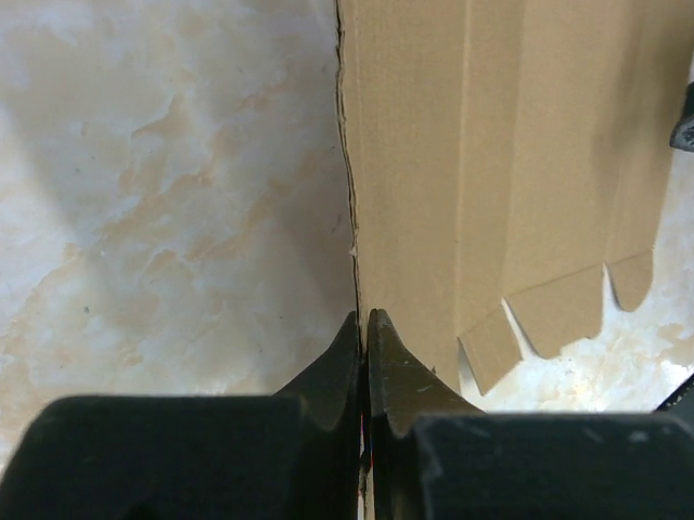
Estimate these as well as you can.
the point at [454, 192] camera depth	0.259 m
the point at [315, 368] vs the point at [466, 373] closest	the point at [315, 368]
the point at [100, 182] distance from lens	0.205 m
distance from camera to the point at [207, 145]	0.221 m
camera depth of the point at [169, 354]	0.216 m
